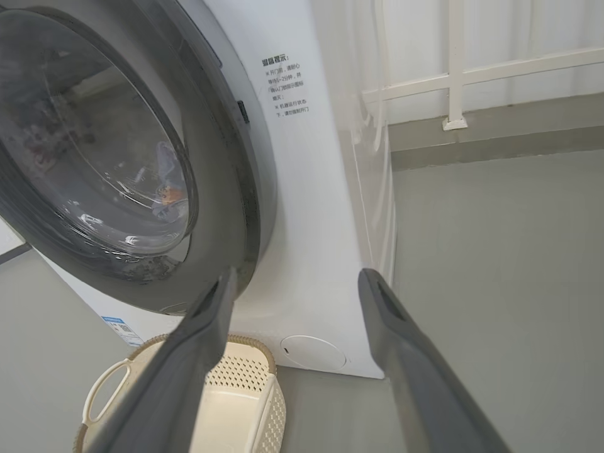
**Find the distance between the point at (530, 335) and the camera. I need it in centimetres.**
46.1

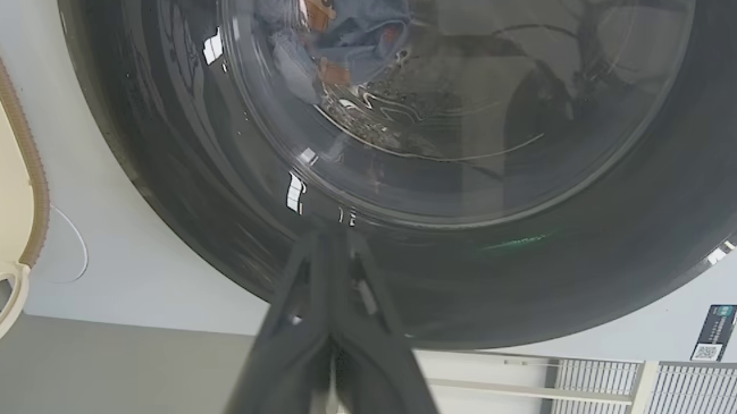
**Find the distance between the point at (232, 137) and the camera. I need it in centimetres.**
36.2

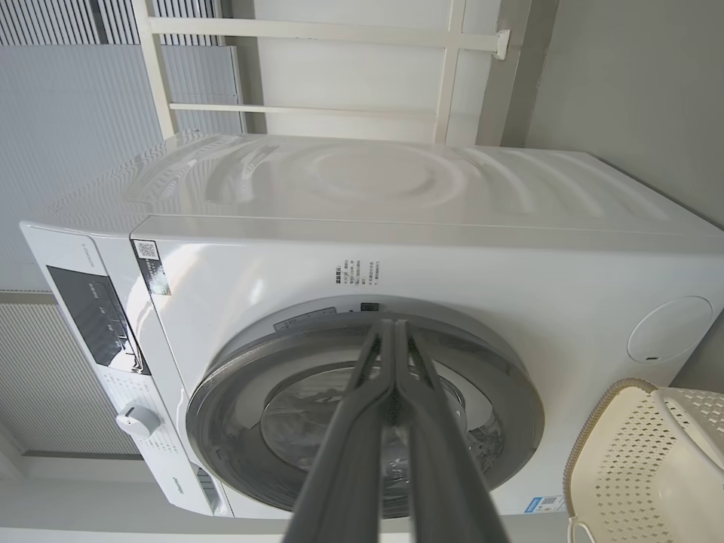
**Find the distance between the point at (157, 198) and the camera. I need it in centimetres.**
41.5

